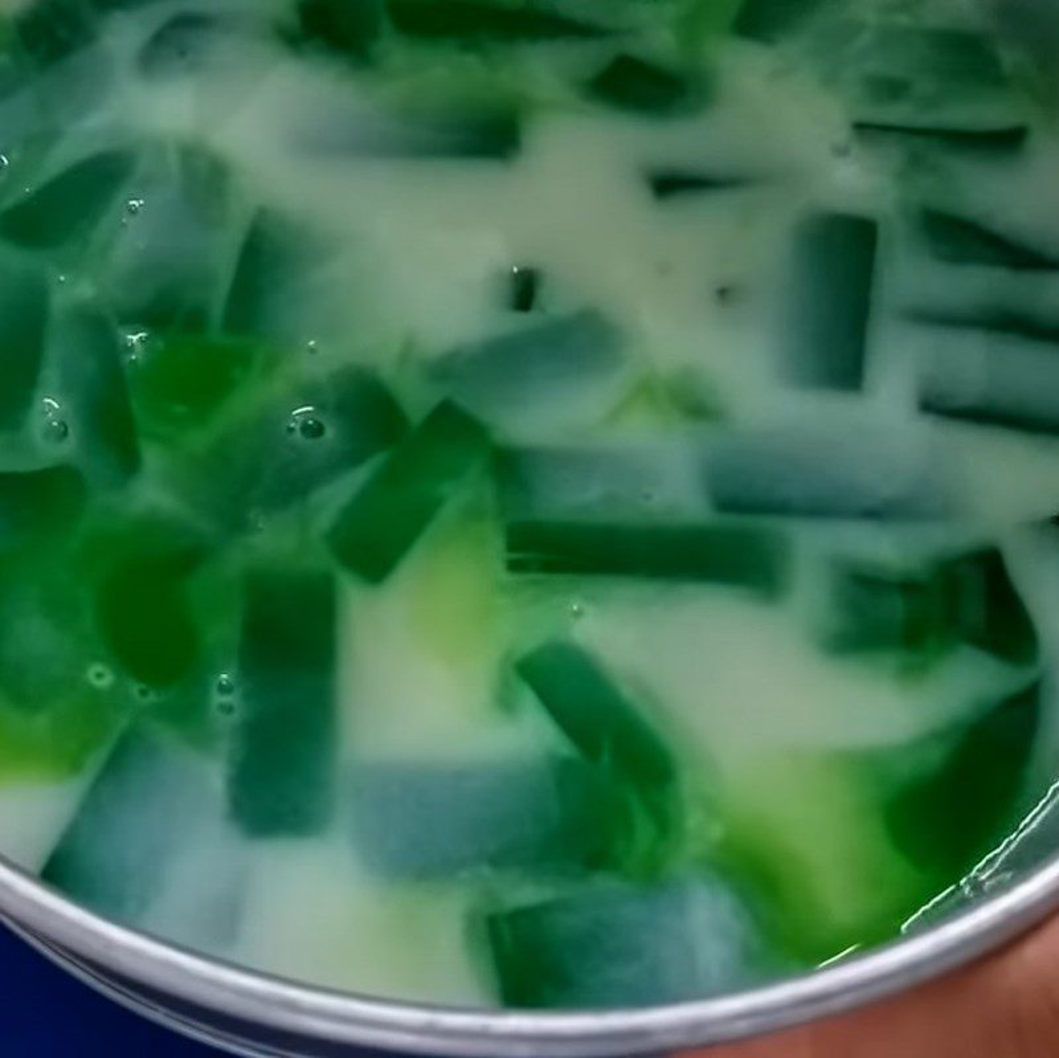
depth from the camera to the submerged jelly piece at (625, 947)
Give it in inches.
Roughly 9.3 in from the viewpoint.
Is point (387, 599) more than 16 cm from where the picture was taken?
yes
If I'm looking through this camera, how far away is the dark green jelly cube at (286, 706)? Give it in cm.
Estimated at 24.8 cm.
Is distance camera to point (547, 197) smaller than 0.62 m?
yes
